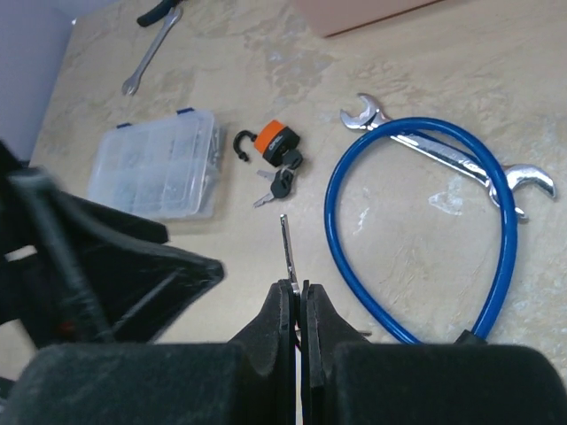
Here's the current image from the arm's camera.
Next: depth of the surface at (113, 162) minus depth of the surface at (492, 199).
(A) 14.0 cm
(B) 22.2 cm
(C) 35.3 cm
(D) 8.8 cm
B
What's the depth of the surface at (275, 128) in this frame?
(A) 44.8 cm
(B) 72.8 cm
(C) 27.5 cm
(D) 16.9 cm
A
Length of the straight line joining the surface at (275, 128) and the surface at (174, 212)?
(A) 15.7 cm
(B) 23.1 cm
A
